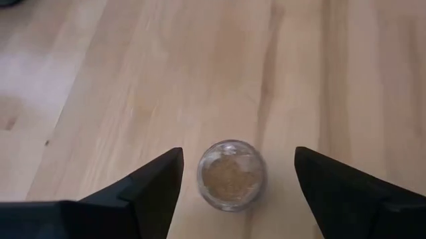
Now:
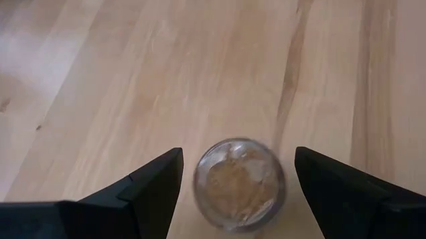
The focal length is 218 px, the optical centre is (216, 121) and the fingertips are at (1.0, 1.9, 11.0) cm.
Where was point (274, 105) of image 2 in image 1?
[255, 110]
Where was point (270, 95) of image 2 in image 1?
[250, 102]
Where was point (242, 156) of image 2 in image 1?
[233, 153]
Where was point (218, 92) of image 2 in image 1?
[207, 100]
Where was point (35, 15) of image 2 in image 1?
[33, 37]
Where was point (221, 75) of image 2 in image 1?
[209, 86]
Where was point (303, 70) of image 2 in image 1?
[276, 80]
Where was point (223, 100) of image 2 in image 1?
[212, 107]
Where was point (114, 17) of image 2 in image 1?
[109, 39]
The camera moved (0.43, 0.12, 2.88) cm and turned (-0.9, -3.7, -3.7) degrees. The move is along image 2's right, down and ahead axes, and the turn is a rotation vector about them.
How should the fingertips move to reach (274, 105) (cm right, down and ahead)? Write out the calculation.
Same point in image 1: (255, 110)
Lens distortion: small
Without the rotation = (255, 110) rotated by (0.9, 3.7, 3.7) degrees = (271, 109)
Shift in y = 109 − 105 = 4 px, too small to triangulate
Estimated depth ≈ 15.3 cm
Right of the camera = (x − centre x) × depth / focal length = (274 − 216) × 15.3 / 218 = 4.1 cm
Down from the camera = (y − centre y) × depth / focal length = (105 − 121) × 15.3 / 218 = -1.1 cm
Offset = (right, down, depth) − fingertips = (4.1, -1.1, 15.3) − (1.0, 1.9, 11.0) = (3.1, -3.0, 4.3) cm
Would closing now pinch that exact spot? no
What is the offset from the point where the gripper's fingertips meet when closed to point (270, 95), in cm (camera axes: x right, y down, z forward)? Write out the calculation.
Same point in image 1: (250, 102)
Lens distortion: small
Without the rotation = (250, 102) rotated by (0.9, 3.7, 3.7) degrees = (266, 101)
Shift in y = 101 − 95 = 6 px, too small to triangulate
Estimated depth ≈ 15.6 cm
Right of the camera = (x − centre x) × depth / focal length = (270 − 216) × 15.6 / 218 = 3.9 cm
Down from the camera = (y − centre y) × depth / focal length = (95 − 121) × 15.6 / 218 = -1.9 cm
Offset = (right, down, depth) − fingertips = (3.9, -1.9, 15.6) − (1.0, 1.9, 11.0) = (2.9, -3.8, 4.6) cm
Would closing now pinch that exact spot? no
